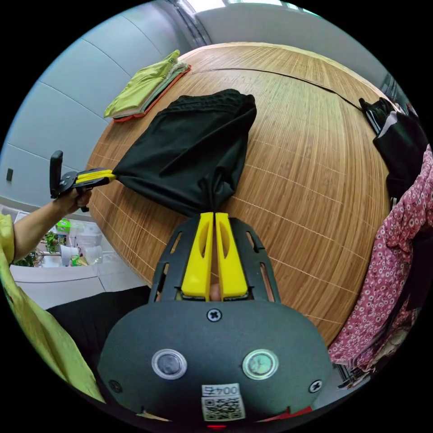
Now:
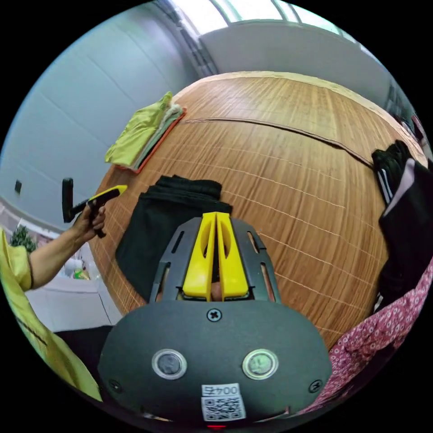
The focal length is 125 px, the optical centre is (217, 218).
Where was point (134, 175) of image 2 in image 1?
[140, 118]
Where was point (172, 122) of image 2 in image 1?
[178, 74]
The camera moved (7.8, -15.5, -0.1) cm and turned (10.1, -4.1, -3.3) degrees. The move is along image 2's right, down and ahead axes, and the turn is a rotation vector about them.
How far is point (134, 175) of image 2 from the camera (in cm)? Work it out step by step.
Match in image 1: (140, 118)
Lens distortion: too large to triangulate
Depth by eye ≈ 40.6 cm
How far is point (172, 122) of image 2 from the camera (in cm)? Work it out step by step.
Match in image 1: (178, 74)
Lens distortion: too large to triangulate
Depth by eye ≈ 41.1 cm
